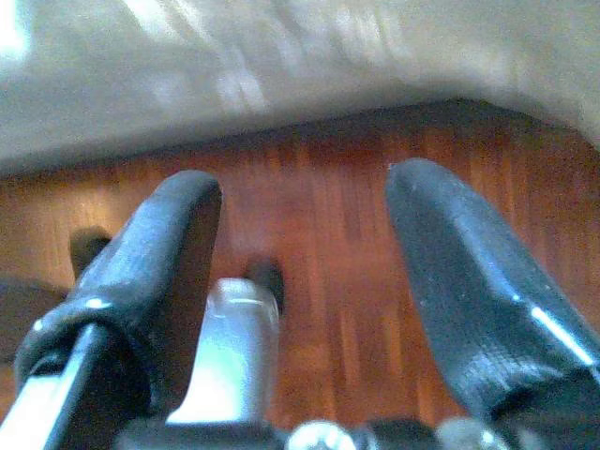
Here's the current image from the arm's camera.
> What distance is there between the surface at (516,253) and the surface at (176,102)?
11.9 in.
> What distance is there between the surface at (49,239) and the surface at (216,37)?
21.7 in.
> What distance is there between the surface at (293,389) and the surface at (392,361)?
7.0 in.
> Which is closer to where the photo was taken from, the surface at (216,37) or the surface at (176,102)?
The surface at (216,37).
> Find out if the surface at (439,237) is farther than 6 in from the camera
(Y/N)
N.
